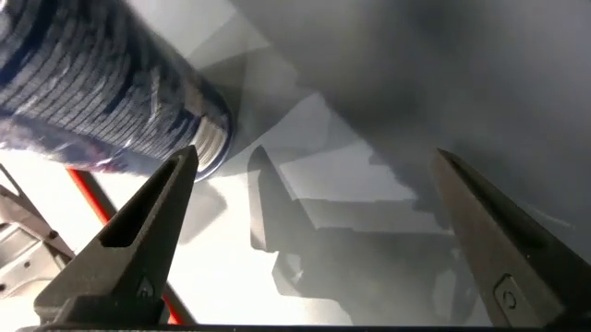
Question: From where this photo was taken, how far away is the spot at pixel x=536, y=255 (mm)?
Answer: The distance from the camera to the spot at pixel x=536, y=255 is 72 millimeters.

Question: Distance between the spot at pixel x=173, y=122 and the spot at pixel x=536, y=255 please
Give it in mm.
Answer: The spot at pixel x=173, y=122 and the spot at pixel x=536, y=255 are 121 millimeters apart.

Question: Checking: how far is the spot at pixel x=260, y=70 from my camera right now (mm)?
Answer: The spot at pixel x=260, y=70 is at a depth of 204 millimeters.

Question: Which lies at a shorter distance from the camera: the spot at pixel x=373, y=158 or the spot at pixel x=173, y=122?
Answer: Of the spot at pixel x=373, y=158 and the spot at pixel x=173, y=122, the camera is closer to the spot at pixel x=173, y=122.

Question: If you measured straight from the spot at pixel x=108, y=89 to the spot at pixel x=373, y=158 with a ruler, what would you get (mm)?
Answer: The direct distance between the spot at pixel x=108, y=89 and the spot at pixel x=373, y=158 works out to 142 millimeters.

